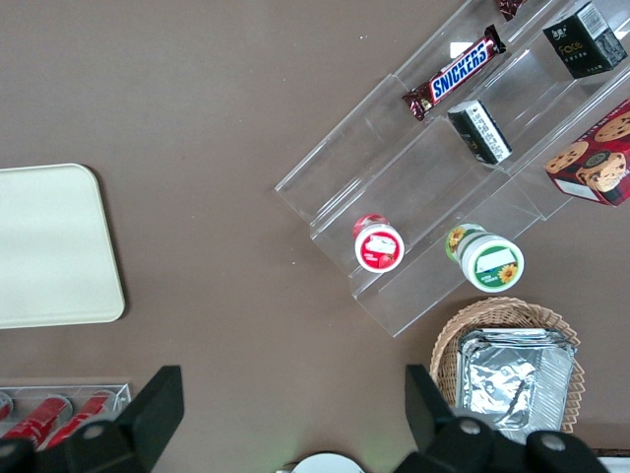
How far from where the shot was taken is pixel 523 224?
1.588ft

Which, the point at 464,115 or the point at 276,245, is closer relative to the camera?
the point at 464,115

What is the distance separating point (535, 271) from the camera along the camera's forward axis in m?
0.597

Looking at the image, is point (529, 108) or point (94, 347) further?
point (94, 347)

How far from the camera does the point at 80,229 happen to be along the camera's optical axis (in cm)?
60.3

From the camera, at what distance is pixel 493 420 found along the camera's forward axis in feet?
2.010

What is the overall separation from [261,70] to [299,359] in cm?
44.9

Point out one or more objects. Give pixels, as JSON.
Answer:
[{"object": "clear shelf", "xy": [443, 188]}]

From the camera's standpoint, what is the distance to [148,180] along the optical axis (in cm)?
58.2

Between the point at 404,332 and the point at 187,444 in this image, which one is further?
the point at 187,444

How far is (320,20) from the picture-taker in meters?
0.517

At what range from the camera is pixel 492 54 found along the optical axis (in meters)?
0.451

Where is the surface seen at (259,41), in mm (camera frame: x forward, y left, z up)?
(526, 83, 257)

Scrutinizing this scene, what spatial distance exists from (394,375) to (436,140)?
38.9 centimetres

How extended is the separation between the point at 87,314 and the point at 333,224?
0.432 meters

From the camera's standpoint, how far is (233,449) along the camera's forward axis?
0.701 m

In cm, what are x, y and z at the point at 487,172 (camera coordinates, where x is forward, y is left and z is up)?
(54.9, -23.4, 8.5)

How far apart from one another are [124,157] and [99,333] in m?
0.299
